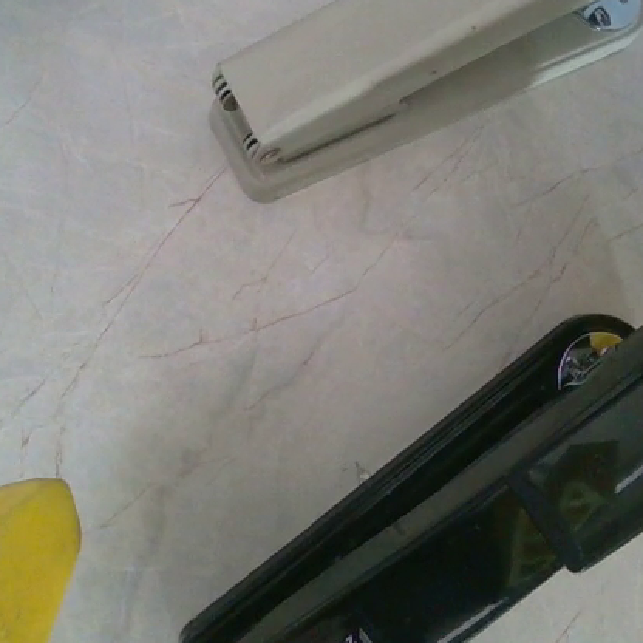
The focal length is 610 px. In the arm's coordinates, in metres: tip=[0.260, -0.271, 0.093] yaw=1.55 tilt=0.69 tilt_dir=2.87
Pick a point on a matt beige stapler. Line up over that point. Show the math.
Matt beige stapler: at (388, 64)
Going straight down, the gripper lands at: (310, 469)
Offset right in the image ~ 0.012 m
Offset up in the image ~ 0.095 m
Image right, in the arm's axes = (cos(yaw), sin(yaw)) = (cos(1.55), sin(1.55)) = (0.021, 1.000)
Image up, in the arm's axes = (-sin(yaw), cos(yaw)) = (-1.000, 0.021)
Move = offset right * image right + offset up * image up = 0.012 * (0.021, 1.000) + 0.095 * (-1.000, 0.021) = (-0.095, 0.014) m
Goal = tip + move = (0.260, -0.271) + (-0.095, 0.014) = (0.165, -0.257) m
Distance to move = sqrt((-0.095)**2 + 0.014**2) = 0.096 m
Lined up already (within 0.02 m)? 0.096 >= 0.02, so no
